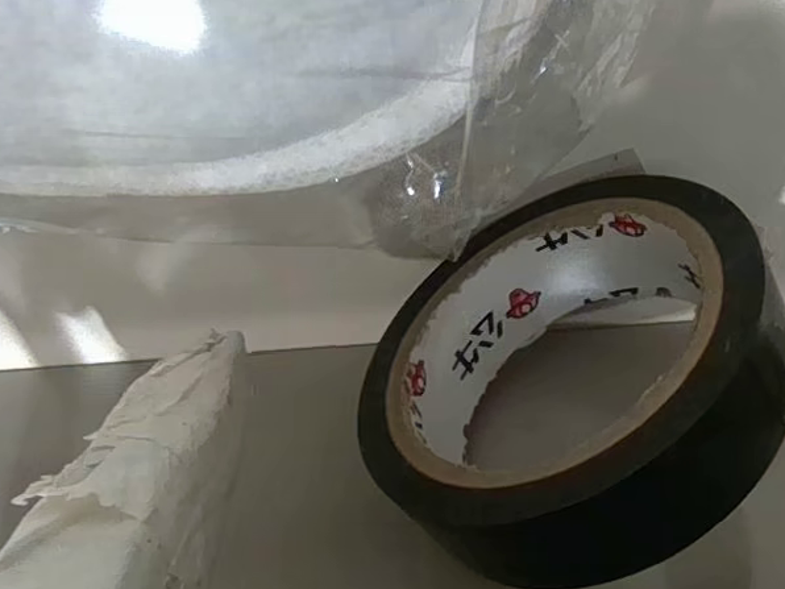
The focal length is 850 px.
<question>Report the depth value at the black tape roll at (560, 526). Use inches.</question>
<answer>About 4.6 in from the camera.</answer>
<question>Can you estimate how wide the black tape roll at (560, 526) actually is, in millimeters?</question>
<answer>Looks like 65 mm.</answer>
